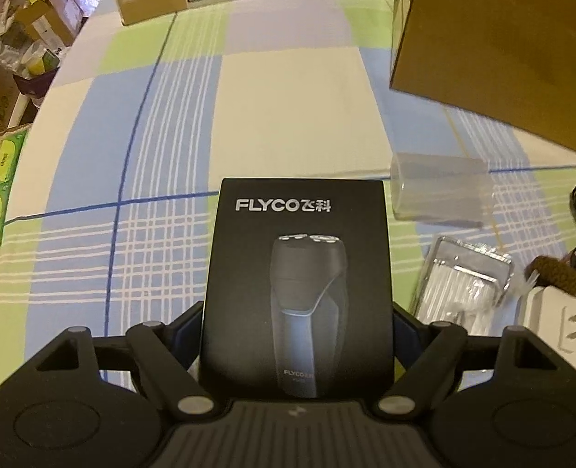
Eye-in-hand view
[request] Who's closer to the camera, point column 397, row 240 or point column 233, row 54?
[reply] Point column 397, row 240
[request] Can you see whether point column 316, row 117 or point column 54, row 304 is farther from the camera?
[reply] Point column 316, row 117
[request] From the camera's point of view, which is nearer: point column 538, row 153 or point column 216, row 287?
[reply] Point column 216, row 287
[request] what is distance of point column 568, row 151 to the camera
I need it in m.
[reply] 0.277 m
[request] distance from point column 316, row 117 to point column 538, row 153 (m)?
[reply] 0.232 m
